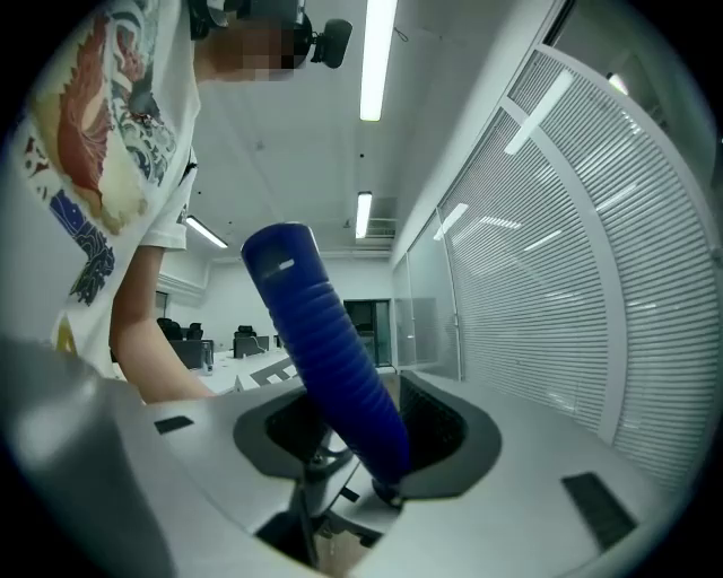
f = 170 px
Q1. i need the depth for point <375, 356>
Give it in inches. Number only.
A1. 174.5

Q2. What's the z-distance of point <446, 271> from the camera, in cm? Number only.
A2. 188.1

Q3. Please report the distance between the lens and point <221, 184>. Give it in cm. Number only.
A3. 252.9

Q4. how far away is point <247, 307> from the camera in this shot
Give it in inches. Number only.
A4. 159.5

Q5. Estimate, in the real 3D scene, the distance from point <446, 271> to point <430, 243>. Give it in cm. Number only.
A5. 64.2

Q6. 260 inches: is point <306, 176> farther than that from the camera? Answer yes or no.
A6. No

